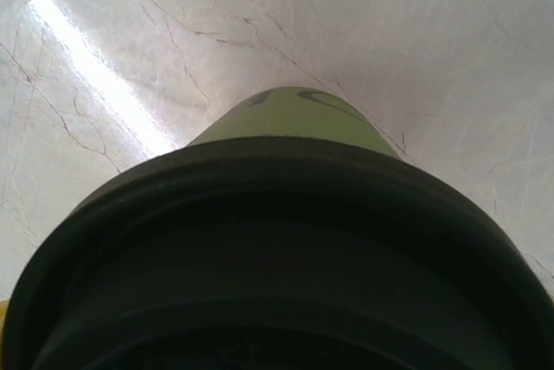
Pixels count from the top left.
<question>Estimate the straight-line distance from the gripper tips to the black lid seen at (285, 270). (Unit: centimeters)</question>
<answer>My estimate: 5.0 centimeters.</answer>
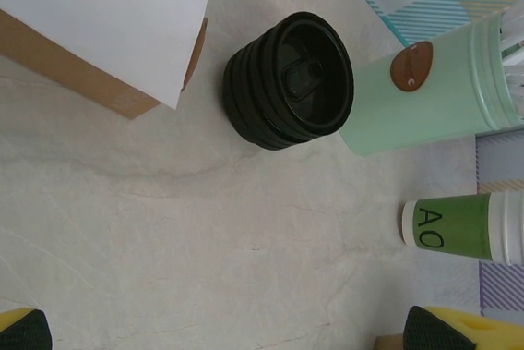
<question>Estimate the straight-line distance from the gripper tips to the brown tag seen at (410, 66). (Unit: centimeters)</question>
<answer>My estimate: 34.8 centimeters.</answer>
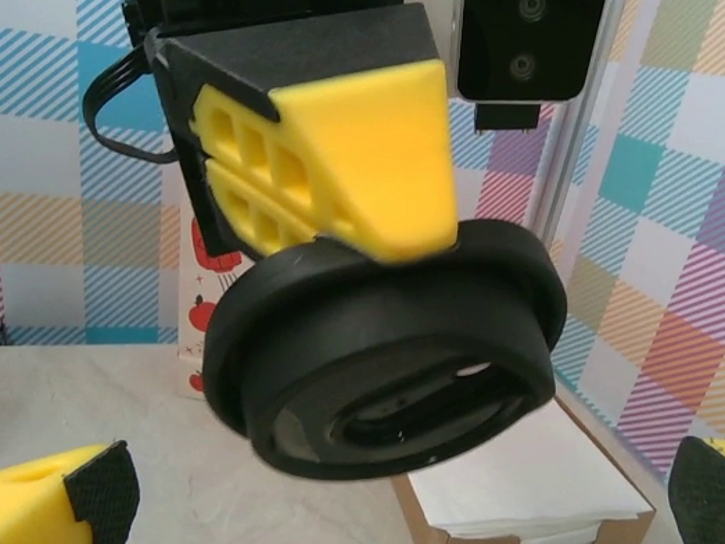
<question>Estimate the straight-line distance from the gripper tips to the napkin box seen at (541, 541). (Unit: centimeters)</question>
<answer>My estimate: 41.3 centimeters.</answer>
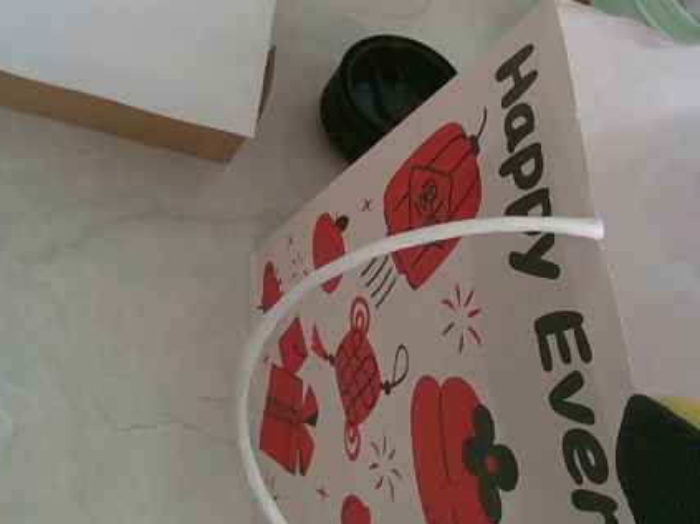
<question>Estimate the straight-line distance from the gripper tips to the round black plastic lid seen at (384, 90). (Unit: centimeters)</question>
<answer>My estimate: 36.7 centimeters.</answer>
